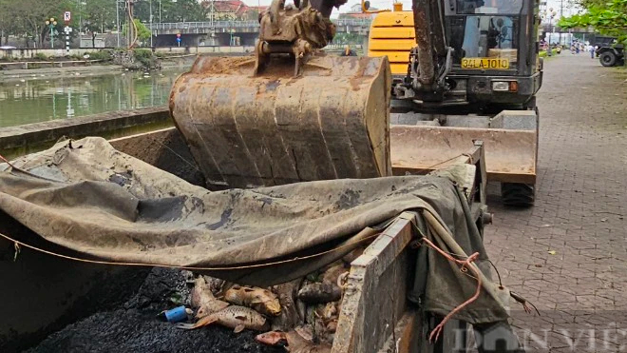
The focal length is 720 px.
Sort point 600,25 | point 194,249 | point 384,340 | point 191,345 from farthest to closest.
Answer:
1. point 600,25
2. point 191,345
3. point 194,249
4. point 384,340

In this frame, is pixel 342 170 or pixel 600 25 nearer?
pixel 342 170

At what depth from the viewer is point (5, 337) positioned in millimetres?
3778

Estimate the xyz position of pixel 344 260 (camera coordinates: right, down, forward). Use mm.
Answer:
(136, 371, 3302)

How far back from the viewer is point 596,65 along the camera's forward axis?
4549 centimetres

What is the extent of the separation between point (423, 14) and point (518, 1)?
171 centimetres

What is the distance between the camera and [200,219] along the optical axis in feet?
11.2

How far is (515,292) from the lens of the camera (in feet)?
18.3

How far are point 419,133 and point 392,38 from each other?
3.63m

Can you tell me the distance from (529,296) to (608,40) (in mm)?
50355

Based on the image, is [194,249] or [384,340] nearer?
[384,340]

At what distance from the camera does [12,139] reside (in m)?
6.24

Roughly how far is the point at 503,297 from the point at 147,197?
6.42 ft

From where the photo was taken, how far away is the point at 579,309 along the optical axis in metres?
5.24

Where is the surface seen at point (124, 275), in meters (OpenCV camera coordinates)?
(-1.18, 0.61, 4.54)

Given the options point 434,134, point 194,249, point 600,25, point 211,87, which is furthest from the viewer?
point 600,25

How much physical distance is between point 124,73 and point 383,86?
5814cm

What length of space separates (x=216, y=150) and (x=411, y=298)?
253 centimetres

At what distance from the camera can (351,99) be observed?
173 inches

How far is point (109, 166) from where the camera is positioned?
4.08 meters

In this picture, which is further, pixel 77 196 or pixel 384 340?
pixel 77 196

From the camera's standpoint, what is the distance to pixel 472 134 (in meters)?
7.53

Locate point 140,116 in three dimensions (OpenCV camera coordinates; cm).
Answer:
(-195, -68, 801)
